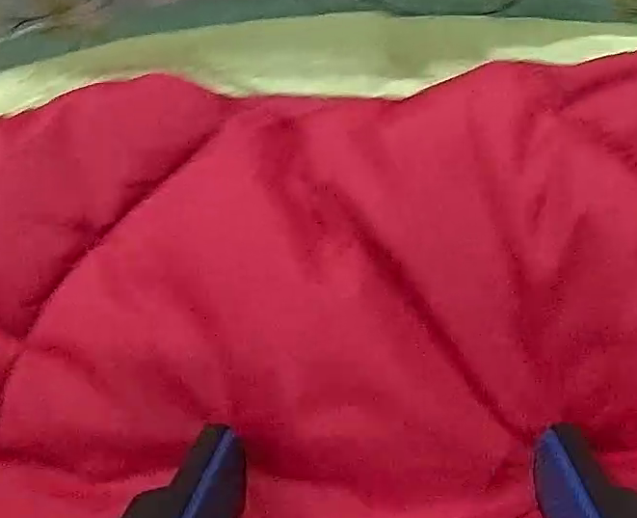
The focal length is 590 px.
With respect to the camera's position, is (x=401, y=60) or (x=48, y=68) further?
(x=48, y=68)

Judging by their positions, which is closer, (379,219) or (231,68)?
(379,219)

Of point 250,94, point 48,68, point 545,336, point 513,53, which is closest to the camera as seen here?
point 545,336

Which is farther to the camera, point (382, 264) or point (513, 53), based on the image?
point (513, 53)

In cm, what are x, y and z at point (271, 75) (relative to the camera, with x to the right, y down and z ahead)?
(-2.2, -8.3, 26.0)

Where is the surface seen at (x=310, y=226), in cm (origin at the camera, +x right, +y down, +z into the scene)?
(-0.2, -0.7, 13.2)

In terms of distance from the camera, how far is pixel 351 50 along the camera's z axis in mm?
250

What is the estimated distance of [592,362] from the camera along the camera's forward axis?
11.4cm

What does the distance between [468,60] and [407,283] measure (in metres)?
0.148

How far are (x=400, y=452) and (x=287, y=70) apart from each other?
7.50 inches

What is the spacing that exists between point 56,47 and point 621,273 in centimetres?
30.2

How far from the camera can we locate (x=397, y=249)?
0.125 meters

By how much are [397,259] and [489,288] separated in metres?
0.020

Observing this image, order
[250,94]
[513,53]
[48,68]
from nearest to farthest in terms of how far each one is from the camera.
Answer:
[513,53], [250,94], [48,68]

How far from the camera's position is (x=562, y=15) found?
22.4 centimetres

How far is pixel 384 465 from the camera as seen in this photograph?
11.7 cm

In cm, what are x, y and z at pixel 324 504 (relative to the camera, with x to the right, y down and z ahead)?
(0.0, 5.2, 12.0)

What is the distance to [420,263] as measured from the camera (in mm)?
123

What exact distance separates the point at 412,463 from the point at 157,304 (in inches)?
2.59

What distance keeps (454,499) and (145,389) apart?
71 millimetres

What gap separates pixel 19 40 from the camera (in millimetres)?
292

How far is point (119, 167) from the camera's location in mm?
146

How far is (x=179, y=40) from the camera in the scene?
274 mm
